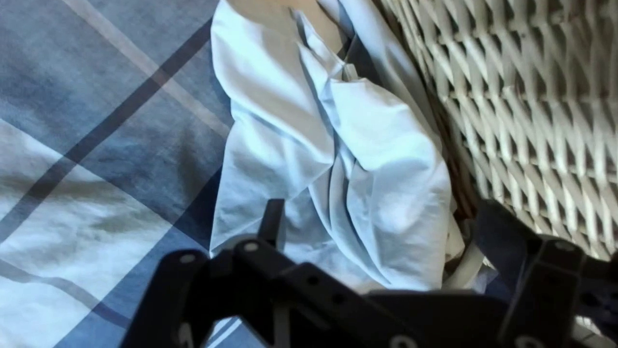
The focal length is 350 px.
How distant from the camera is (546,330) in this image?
0.072 m

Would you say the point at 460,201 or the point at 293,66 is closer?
the point at 293,66

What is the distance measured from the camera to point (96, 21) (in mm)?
209

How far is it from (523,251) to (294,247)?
0.189m

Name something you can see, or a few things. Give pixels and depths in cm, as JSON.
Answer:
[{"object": "pillow case", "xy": [386, 194], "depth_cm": 26.1}]

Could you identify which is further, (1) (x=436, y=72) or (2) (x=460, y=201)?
(2) (x=460, y=201)

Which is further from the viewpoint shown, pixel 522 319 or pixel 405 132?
pixel 405 132

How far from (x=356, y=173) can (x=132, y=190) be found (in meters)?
0.165

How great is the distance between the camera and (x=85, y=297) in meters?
0.256

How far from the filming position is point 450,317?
0.087 m

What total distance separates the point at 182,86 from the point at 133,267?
13.8 cm

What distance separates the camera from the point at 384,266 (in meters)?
0.253

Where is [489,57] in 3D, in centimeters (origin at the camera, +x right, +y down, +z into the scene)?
(10.6, -7.1, 21.2)

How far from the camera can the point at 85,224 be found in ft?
0.795

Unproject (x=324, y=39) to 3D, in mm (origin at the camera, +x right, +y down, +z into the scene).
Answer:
(9, -100, 260)

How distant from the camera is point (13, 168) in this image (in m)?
0.216

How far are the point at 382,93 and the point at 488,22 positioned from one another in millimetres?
72

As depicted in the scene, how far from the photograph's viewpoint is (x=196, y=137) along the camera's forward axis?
258 mm
